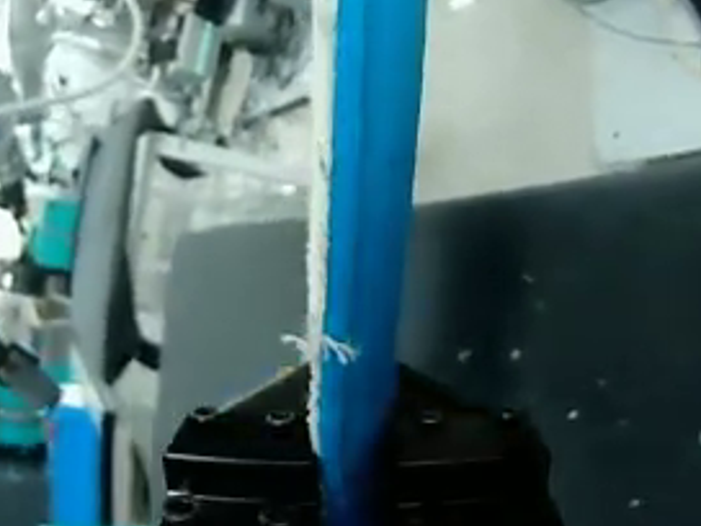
Depth to the insole at (367, 184), please.
A: 71 millimeters
B: 50 millimeters
A
How far from the spot at pixel (295, 137) is the insole at (367, 184)?
A: 3452 millimeters
B: 2073 millimeters
B
distance from camera to the spot at pixel (14, 60)?
A: 2888 millimeters
B: 4662 millimeters
C: 1108 millimeters
D: 1789 millimeters
C
